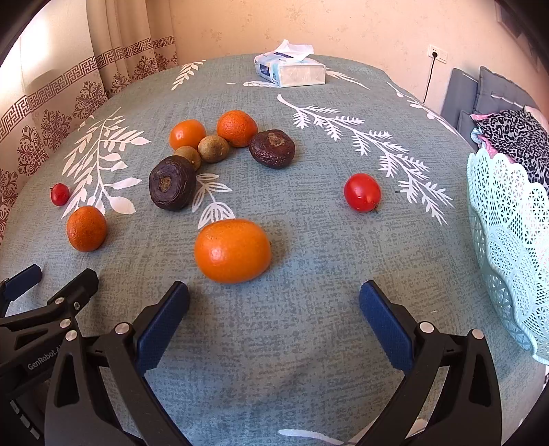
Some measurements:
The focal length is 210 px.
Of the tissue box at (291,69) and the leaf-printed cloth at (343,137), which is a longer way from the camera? the tissue box
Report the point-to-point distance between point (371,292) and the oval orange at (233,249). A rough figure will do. 7 centimetres
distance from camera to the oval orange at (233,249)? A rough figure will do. 10 centimetres
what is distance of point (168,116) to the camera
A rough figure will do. 26 centimetres
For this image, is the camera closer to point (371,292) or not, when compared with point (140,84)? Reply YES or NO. YES
